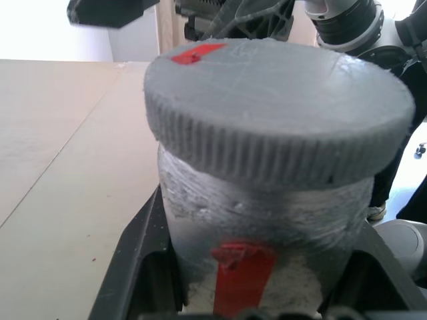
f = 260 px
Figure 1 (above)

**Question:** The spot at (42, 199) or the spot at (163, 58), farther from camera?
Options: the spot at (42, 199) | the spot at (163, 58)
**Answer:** the spot at (42, 199)

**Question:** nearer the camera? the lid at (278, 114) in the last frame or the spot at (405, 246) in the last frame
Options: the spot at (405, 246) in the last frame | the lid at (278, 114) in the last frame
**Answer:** the lid at (278, 114) in the last frame

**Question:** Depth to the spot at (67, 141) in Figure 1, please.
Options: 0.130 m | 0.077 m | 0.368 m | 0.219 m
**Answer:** 0.368 m

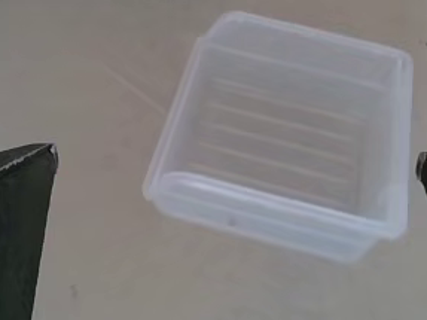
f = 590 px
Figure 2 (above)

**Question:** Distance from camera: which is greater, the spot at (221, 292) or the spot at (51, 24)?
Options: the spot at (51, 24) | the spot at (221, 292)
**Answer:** the spot at (51, 24)

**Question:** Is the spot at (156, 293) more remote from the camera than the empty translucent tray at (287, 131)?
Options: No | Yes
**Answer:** No

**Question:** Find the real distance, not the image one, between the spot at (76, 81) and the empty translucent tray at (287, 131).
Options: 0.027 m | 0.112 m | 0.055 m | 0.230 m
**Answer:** 0.112 m

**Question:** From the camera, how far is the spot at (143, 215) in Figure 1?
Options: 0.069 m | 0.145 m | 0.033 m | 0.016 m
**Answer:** 0.069 m

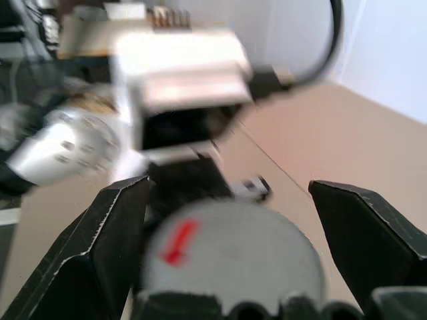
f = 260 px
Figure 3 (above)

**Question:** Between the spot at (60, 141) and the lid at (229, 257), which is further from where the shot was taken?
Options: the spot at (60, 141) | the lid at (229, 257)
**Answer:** the spot at (60, 141)

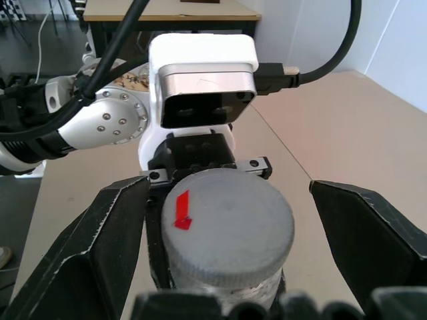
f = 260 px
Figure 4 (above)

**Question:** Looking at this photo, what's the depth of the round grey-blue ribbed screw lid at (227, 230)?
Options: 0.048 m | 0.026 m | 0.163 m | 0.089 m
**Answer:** 0.089 m

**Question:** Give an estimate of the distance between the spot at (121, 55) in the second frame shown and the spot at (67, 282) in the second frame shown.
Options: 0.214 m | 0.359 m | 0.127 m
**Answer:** 0.127 m

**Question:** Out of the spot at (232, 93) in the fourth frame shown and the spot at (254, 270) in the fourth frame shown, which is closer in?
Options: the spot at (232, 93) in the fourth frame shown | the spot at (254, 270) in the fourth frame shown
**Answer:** the spot at (254, 270) in the fourth frame shown

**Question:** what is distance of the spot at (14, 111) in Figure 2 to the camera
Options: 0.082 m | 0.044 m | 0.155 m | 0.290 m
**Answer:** 0.290 m

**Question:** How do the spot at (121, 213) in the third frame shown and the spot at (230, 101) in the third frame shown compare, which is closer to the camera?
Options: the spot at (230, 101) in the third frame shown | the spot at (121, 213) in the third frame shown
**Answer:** the spot at (121, 213) in the third frame shown

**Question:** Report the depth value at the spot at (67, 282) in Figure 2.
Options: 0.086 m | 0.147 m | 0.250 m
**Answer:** 0.250 m

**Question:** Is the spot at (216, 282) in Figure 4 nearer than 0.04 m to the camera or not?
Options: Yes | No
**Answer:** No

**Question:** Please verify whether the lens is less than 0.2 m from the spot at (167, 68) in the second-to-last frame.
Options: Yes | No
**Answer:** Yes

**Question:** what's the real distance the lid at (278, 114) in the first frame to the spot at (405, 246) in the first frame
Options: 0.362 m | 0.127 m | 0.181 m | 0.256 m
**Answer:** 0.362 m

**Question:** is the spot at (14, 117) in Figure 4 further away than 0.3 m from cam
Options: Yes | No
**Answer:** No

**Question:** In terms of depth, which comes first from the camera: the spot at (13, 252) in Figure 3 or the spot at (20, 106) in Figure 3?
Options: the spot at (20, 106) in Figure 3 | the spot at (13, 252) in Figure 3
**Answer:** the spot at (20, 106) in Figure 3

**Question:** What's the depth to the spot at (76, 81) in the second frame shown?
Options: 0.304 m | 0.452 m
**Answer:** 0.304 m

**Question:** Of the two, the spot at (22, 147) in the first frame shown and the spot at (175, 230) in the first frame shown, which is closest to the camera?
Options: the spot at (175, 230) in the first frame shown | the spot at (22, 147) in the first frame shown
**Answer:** the spot at (175, 230) in the first frame shown

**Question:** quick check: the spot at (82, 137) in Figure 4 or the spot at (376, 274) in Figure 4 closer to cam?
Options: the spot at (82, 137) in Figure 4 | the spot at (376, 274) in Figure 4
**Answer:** the spot at (376, 274) in Figure 4

